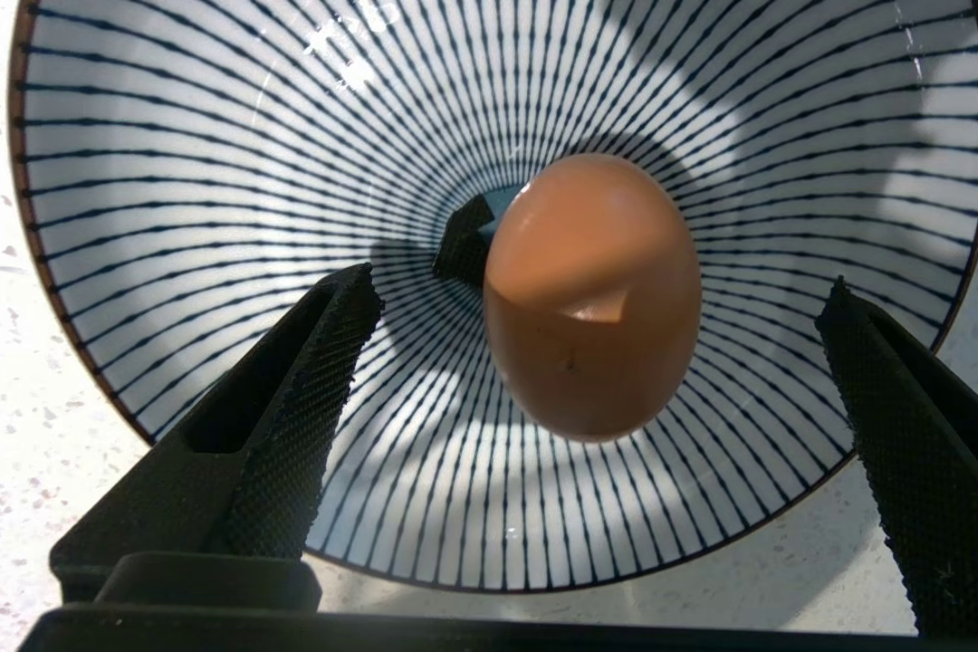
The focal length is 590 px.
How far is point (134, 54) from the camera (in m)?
0.104
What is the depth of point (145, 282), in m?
0.124
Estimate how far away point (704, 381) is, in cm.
15.6
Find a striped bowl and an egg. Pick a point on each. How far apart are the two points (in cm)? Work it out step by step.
Striped bowl: at (232, 136), depth ≈ 12.0 cm
Egg: at (591, 298), depth ≈ 10.9 cm
Offset in the image plane ≈ 8.0 cm
Depth offset = 12.0 - 10.9 = 1.1 cm
Distance = √(offset in the image plane² + depth offset²) = √(8.0² + 1.1²) = 8.1 cm
